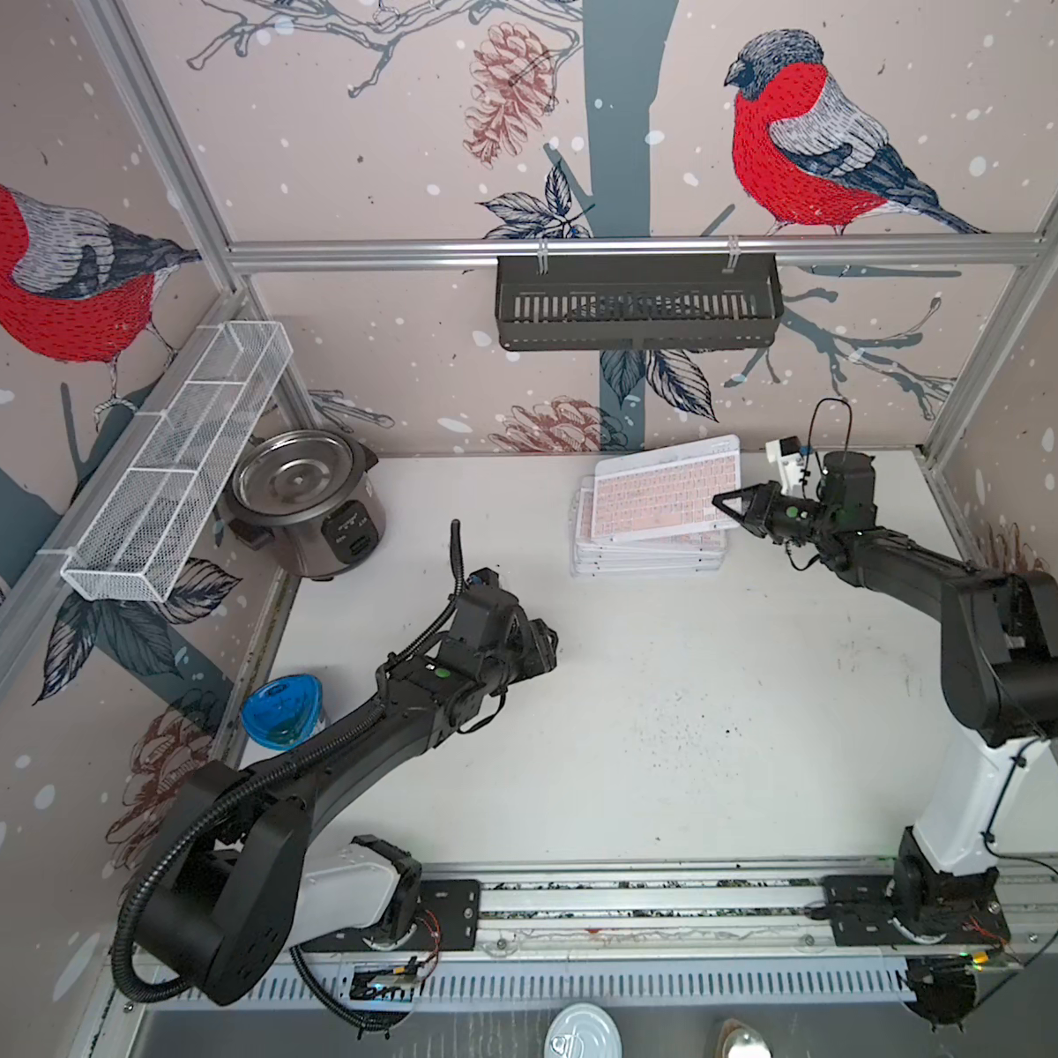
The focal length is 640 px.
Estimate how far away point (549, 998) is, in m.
0.700
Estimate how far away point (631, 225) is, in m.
0.958
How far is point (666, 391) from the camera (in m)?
1.187
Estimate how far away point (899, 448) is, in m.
1.280
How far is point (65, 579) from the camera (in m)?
0.634
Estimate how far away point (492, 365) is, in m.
1.139
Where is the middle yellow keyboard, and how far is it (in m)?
(652, 563), 1.058 m
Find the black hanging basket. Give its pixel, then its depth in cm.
(543, 302), 95.7 cm
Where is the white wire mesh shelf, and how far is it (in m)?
(164, 481), 0.773 m
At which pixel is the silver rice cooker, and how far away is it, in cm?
(308, 495), 101.7 cm
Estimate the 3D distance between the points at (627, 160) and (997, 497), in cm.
82.8
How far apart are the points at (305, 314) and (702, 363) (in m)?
0.674
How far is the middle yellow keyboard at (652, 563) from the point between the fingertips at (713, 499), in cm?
17.3
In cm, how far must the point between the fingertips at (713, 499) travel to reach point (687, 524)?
5.5
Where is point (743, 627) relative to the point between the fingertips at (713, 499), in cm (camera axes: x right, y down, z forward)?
5.7, 19.9, 5.6
